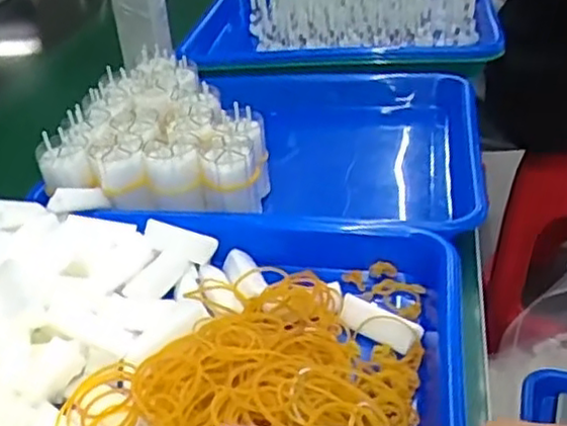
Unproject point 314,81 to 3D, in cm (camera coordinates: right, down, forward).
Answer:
(3.0, -12.7, 67.7)

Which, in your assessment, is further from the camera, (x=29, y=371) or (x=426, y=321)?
(x=426, y=321)

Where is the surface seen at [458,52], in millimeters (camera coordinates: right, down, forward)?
(178, -164, 720)

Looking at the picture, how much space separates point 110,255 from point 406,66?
14.91 inches

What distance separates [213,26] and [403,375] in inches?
30.34

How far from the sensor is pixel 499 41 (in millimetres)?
729

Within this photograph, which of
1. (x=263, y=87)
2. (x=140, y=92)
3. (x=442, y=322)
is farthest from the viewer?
(x=263, y=87)

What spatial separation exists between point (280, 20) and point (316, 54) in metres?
0.085

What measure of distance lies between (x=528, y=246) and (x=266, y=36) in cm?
70.7

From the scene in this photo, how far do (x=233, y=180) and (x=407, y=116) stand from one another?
254mm

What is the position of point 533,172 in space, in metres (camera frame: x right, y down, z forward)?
(0.423, -0.068, 1.203)

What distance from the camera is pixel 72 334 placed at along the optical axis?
0.353 meters

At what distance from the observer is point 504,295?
130.1cm

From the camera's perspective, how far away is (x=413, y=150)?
0.598 metres

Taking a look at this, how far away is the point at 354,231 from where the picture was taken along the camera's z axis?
0.440m

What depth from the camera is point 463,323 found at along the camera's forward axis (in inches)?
15.73

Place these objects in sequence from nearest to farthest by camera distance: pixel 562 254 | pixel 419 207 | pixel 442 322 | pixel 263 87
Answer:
1. pixel 442 322
2. pixel 419 207
3. pixel 263 87
4. pixel 562 254

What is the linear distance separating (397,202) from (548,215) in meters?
0.806

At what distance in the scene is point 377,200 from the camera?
0.522 meters

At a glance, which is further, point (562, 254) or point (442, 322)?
point (562, 254)

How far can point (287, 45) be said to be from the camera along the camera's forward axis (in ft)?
2.475

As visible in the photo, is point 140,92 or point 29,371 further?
point 140,92

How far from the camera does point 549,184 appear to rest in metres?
1.218
